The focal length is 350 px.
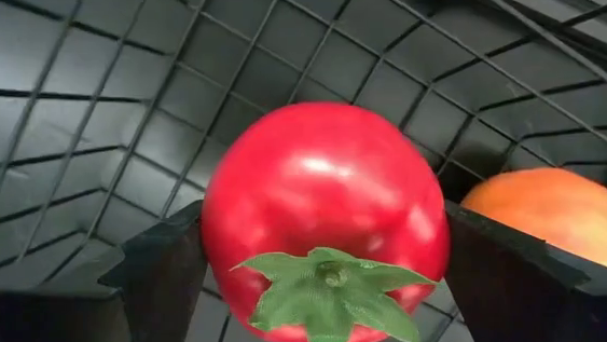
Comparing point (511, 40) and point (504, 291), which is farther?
point (511, 40)

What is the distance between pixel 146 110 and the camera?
6.98 inches

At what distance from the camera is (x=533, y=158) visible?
0.187m

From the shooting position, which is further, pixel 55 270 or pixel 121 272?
pixel 55 270

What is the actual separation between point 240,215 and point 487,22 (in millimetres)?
158

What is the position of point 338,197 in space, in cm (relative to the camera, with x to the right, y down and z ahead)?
(0.8, 0.7, 8.7)

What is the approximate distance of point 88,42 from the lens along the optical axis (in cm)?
17.0

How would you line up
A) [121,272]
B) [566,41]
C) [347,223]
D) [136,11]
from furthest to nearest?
[566,41] > [136,11] > [347,223] > [121,272]

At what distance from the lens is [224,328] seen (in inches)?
7.94

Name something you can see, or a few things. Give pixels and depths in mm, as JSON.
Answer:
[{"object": "tomato", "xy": [325, 221], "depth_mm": 88}]

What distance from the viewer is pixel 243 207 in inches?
3.52

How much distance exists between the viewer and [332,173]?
87 mm

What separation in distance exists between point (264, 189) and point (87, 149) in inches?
5.11

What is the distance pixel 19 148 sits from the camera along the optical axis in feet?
0.585

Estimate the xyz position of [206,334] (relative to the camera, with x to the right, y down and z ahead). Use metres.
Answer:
(-0.056, 0.093, 0.202)

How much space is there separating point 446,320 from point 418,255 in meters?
0.141

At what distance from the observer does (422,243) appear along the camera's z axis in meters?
0.091
